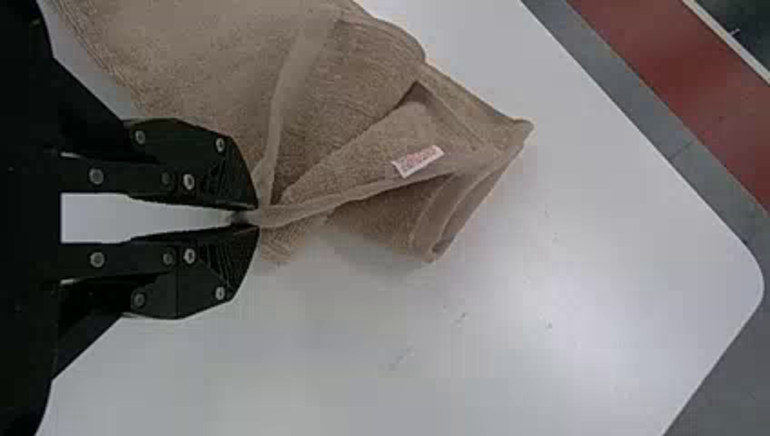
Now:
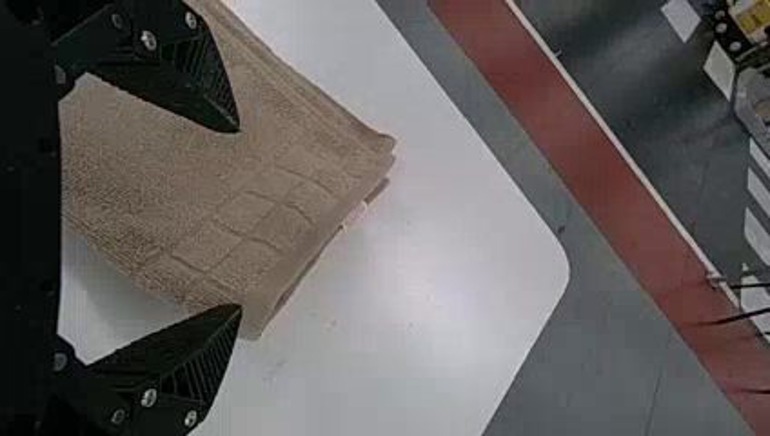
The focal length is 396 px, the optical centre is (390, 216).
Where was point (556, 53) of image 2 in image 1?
[731, 31]
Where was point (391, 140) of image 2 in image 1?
[527, 126]
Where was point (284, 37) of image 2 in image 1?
[412, 31]
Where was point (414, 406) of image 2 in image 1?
[552, 417]
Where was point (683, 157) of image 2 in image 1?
out of view
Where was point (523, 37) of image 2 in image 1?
[684, 16]
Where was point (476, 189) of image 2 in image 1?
[627, 179]
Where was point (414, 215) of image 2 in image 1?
[552, 206]
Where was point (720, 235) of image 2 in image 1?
out of view
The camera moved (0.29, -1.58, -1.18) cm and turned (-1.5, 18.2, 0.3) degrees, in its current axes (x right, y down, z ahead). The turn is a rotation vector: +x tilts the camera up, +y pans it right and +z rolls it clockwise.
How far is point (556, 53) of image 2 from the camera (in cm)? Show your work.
Same point in image 1: (731, 31)
Lens distortion: small
Corrected for the turn = (731, 31) rotated by (1.5, -18.2, -0.3) degrees = (556, 52)
Shift in y = 52 - 53 = -1 px, too small to triangulate
Depth ≈ 278.0 cm
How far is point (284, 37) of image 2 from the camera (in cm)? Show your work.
Same point in image 1: (412, 31)
Lens distortion: small
Corrected for the turn = (412, 31) rotated by (1.5, -18.2, -0.3) degrees = (282, 12)
Shift in y = 12 - 37 = -25 px
Pixels from centre = 12 - 216 = -204 px
Depth = (focal length × move down - pixels from centre × move ahead) / shift = (396 × (-1.58) - (-204) × (-1.18)) / (-25) = (-625.68 - 240.72) / (-25) = -866.4 / (-25) = 34.7 cm
